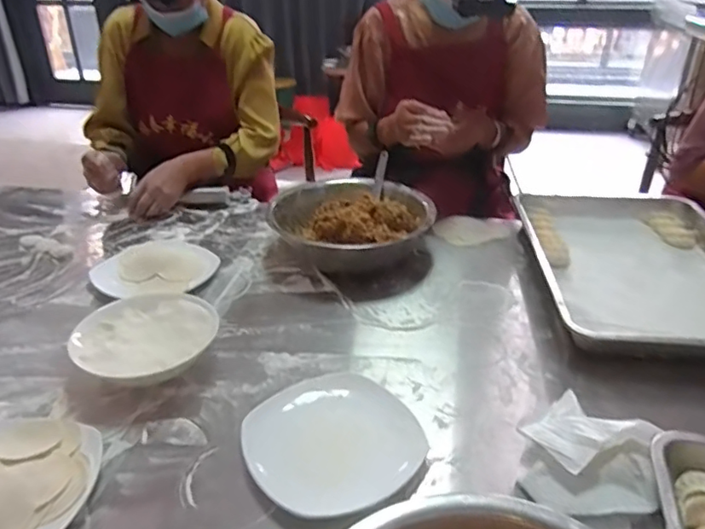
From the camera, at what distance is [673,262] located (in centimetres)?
91.0

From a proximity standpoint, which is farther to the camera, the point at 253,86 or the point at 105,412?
the point at 253,86

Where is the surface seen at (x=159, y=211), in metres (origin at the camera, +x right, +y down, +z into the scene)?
(-0.373, -0.103, 1.076)

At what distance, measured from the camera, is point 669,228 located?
99.2cm

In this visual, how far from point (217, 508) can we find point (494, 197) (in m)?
0.880

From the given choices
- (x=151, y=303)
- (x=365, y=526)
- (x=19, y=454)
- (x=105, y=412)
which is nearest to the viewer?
(x=365, y=526)

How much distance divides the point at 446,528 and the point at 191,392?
35.6 cm

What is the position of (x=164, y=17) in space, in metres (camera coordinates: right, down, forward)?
(-0.360, -0.474, 1.069)

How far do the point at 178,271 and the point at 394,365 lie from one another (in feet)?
1.273

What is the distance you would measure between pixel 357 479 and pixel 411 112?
64.6 cm

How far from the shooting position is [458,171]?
1200 mm

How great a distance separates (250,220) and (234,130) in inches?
9.24

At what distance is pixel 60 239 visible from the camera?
40.29 inches

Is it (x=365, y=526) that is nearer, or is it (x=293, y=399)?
(x=365, y=526)

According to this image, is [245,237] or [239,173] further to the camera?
[239,173]

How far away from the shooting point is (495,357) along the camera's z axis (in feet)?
2.357

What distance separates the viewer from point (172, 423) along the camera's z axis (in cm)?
62.1

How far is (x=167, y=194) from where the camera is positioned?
1071 mm

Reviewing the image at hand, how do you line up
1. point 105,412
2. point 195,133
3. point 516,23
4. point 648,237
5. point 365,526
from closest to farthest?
point 365,526
point 105,412
point 648,237
point 516,23
point 195,133

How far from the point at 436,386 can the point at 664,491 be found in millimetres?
257

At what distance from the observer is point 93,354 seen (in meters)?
0.657

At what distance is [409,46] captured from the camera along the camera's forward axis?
110.7cm

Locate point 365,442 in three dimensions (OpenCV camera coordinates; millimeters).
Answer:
(13, 182, 570)
